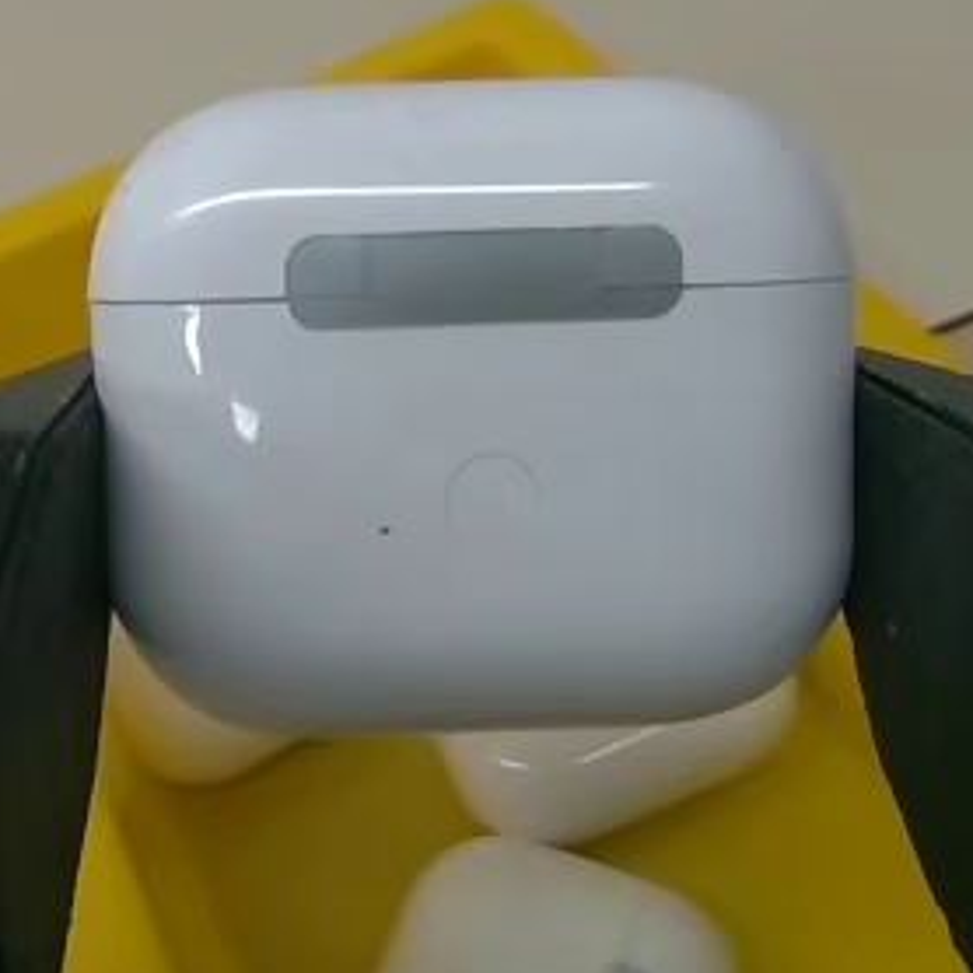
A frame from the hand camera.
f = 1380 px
In this image, is the white case at pixel (477, 369) narrower than 100 millimeters?
Yes

Range to the white case at pixel (477, 369)? Measure in mm.
85 millimeters

